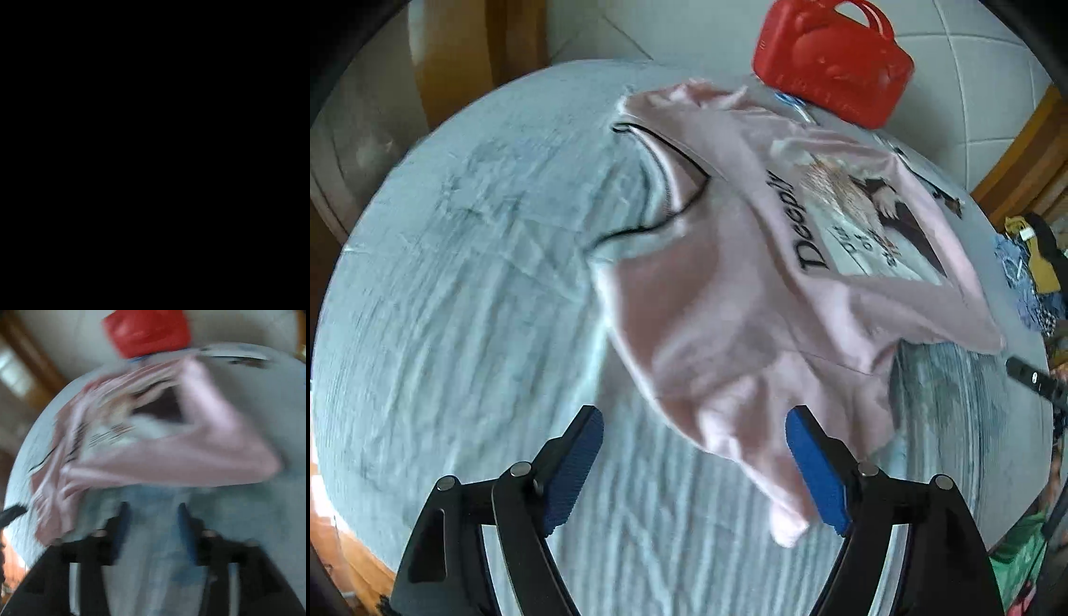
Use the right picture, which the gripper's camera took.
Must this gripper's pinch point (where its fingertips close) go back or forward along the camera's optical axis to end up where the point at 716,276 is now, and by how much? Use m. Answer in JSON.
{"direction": "forward", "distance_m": 0.069}

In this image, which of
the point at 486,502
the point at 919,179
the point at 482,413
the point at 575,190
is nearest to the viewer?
the point at 486,502

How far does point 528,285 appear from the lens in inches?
6.88

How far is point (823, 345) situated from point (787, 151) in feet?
0.796

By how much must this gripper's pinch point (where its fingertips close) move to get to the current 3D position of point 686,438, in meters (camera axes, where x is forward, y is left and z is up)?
(0.021, 0.002, -0.029)

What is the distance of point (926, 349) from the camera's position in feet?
0.705

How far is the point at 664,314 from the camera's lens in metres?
0.178

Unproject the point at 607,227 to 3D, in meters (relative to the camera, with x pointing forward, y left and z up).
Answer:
(0.212, 0.065, 0.074)

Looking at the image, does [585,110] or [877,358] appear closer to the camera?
[877,358]

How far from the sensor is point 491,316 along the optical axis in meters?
0.160

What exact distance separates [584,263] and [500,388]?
0.333ft

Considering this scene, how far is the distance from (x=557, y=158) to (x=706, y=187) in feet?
0.521

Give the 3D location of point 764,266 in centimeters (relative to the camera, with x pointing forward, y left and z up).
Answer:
(21.0, -5.6, 4.1)

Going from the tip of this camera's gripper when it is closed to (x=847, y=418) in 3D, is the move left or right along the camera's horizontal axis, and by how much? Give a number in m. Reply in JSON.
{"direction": "right", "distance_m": 0.102}

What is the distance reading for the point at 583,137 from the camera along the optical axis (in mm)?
262

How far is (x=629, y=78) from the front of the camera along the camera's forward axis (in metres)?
0.359

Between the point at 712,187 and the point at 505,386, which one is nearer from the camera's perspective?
the point at 505,386

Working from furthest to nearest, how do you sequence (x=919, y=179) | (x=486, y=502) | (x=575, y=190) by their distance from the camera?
(x=919, y=179) > (x=575, y=190) > (x=486, y=502)

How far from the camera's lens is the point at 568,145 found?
253 mm

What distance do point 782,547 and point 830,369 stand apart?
12.3cm

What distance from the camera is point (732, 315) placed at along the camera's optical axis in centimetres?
18.5

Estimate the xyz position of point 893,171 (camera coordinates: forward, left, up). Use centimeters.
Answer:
(34.9, -33.9, 25.2)

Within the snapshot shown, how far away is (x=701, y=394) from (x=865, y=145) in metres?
0.516

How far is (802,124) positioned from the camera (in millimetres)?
353

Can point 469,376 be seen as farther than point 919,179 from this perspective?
No

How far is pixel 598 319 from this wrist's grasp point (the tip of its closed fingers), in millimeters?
81

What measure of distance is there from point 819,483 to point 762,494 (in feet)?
0.294
